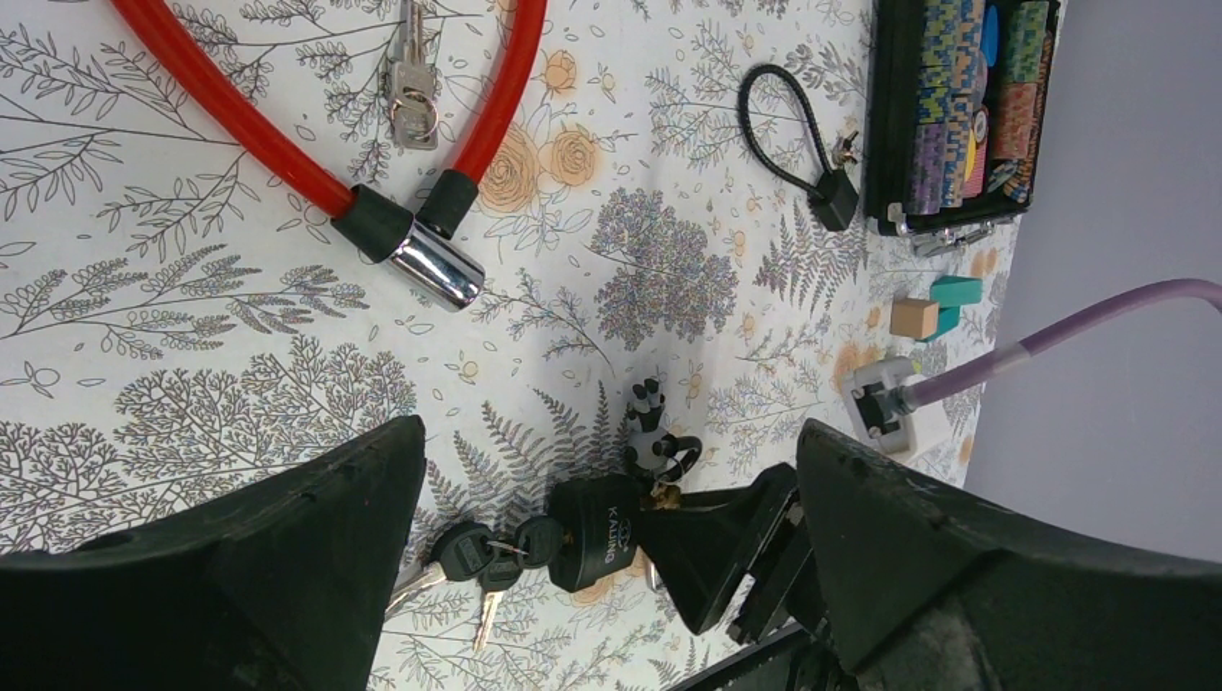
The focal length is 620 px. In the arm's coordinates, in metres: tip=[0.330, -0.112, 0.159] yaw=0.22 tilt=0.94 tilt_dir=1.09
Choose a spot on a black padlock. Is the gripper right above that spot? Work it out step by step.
Black padlock: at (623, 533)
Going straight down, the gripper lands at: (372, 342)
Gap right in the picture ≈ 0.121 m
Gap up in the picture ≈ -0.119 m
Picture right, in the arm's axes = (cos(yaw), sin(yaw)) = (cos(0.22), sin(0.22)) = (0.976, 0.218)
Picture up, in the arm's axes = (-sin(yaw), cos(yaw)) = (-0.218, 0.976)
Move = gap right · picture right + gap up · picture up = 0.121 · (0.976, 0.218) + (-0.119) · (-0.218, 0.976) = (0.144, -0.090) m
Target = tip + move = (0.330, -0.112) + (0.144, -0.090) = (0.474, -0.202) m
Distance to move = √(0.144² + (-0.090)²) = 0.170 m
Lined up (within 0.02 m)? 0.170 ≥ 0.02, so no
